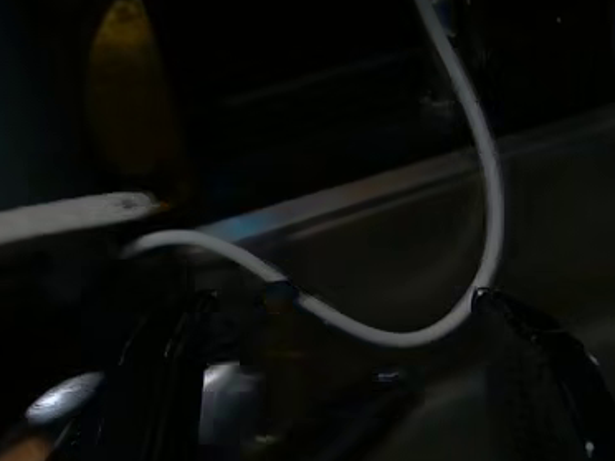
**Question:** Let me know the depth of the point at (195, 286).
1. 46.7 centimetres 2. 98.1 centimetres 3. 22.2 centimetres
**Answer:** 1. 46.7 centimetres

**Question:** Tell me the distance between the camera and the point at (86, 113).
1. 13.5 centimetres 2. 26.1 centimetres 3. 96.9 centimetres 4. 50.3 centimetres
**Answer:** 4. 50.3 centimetres

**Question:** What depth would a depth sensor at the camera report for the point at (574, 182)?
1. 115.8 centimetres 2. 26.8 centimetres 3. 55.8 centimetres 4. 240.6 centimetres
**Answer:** 3. 55.8 centimetres

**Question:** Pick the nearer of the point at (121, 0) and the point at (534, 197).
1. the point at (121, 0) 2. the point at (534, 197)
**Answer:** 1. the point at (121, 0)

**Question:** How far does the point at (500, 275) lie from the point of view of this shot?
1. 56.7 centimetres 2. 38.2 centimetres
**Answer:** 1. 56.7 centimetres

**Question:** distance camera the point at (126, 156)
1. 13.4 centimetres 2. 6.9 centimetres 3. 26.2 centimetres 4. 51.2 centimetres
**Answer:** 4. 51.2 centimetres

